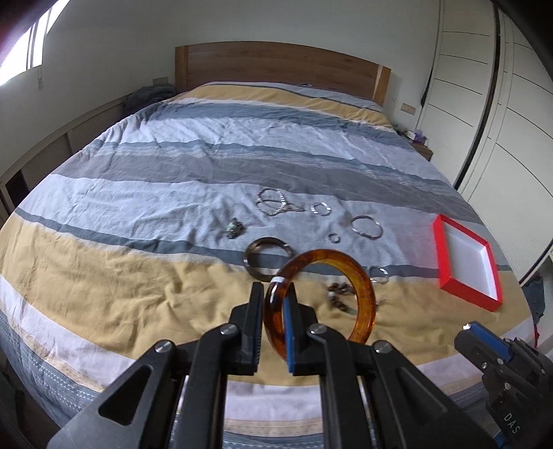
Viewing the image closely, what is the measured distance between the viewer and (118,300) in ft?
0.765

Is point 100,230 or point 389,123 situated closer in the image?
point 100,230

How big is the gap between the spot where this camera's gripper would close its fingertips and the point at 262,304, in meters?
0.030

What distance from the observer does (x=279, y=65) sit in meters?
1.335

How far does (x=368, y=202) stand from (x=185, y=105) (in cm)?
121.0

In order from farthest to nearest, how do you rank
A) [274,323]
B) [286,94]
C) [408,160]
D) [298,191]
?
[286,94] → [408,160] → [298,191] → [274,323]

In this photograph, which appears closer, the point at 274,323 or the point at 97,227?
the point at 274,323

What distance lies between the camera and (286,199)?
1.425 feet

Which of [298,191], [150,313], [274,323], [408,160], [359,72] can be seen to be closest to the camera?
[274,323]

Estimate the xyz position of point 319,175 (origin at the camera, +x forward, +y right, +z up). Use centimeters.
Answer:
(53.2, 11.9, 15.0)

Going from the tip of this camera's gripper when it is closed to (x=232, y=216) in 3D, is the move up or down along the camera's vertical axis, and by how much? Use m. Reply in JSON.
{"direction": "up", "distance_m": 0.065}

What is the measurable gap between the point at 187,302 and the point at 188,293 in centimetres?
1.4

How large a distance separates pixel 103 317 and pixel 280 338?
0.272 meters

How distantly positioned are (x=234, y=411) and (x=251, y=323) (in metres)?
0.168

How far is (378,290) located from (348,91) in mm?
1797

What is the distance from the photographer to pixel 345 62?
49.95 inches

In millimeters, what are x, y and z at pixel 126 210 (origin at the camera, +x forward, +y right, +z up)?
(359, -301, 45)

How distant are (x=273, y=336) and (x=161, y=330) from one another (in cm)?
19.2

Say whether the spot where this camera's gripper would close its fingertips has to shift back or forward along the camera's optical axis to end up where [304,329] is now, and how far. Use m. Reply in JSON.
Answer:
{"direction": "back", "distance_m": 0.050}

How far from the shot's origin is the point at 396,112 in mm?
1569

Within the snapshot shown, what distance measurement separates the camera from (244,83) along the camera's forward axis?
4.016 ft

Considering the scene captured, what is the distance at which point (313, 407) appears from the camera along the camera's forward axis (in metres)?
0.171

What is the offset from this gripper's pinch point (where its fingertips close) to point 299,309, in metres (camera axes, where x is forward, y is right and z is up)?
(-0.036, 0.013, -0.002)

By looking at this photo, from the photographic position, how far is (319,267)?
32.3 cm

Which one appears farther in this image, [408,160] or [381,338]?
[408,160]

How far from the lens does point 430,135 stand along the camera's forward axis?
1.443 m

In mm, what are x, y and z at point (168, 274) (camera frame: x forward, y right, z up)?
(278, -153, -61)
